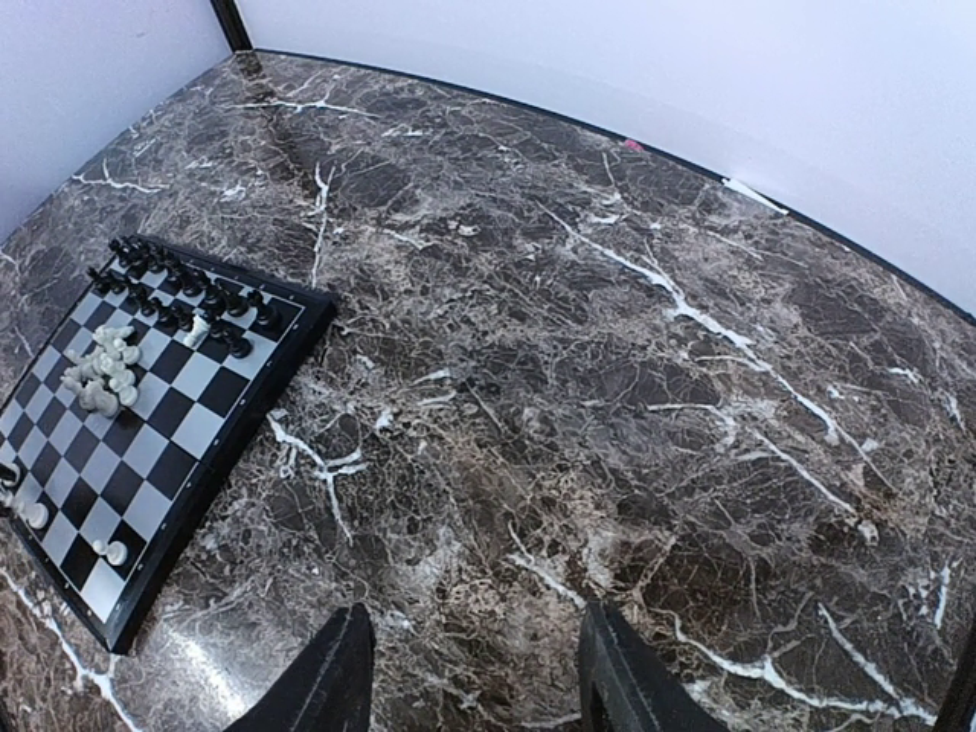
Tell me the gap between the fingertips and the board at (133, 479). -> 307mm
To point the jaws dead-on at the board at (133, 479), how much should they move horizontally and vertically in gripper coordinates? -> left 230mm, down 108mm
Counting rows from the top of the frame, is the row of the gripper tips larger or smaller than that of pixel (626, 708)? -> smaller
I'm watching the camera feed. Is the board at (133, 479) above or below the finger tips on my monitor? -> above
